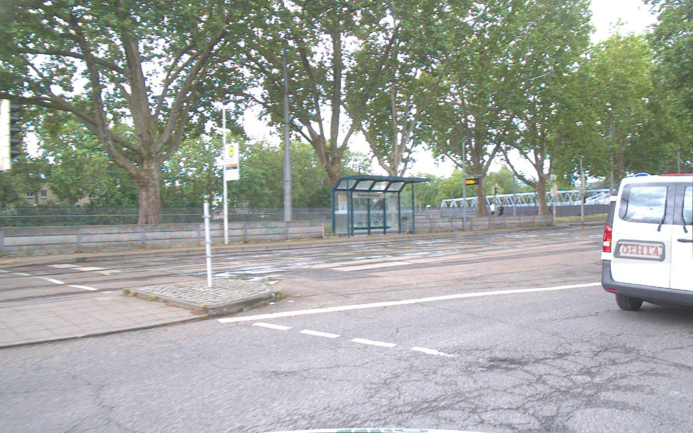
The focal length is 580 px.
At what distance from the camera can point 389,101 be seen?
38.2 m

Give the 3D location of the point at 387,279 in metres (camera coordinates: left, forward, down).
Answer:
(-0.66, 10.76, 1.17)

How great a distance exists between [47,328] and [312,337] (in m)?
2.94

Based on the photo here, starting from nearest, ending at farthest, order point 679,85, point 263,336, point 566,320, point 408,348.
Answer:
point 408,348
point 263,336
point 566,320
point 679,85

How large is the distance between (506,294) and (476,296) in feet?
1.92

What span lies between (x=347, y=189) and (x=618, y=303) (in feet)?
62.8

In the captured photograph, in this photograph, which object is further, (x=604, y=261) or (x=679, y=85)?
(x=679, y=85)

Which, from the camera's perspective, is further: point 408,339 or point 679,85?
point 679,85

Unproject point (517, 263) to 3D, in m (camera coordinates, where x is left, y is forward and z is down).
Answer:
(-3.81, 13.47, 1.12)

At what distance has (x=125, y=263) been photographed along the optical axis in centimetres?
1389

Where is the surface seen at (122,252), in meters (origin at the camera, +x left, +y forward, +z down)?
(6.57, 16.66, 1.07)

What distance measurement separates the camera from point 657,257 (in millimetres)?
7248

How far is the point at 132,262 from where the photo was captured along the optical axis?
14822mm

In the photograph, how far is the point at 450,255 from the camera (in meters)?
15.1

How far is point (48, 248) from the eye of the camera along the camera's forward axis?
17166 mm

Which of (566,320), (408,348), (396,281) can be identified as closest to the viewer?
(408,348)

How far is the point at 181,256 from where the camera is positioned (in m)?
16.7

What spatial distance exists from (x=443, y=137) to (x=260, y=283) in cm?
4084

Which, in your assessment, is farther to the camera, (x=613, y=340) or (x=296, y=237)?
(x=296, y=237)

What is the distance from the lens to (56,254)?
635 inches

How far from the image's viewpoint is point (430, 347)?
234 inches

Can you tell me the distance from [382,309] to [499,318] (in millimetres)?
1557

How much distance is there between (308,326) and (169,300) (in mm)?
2301
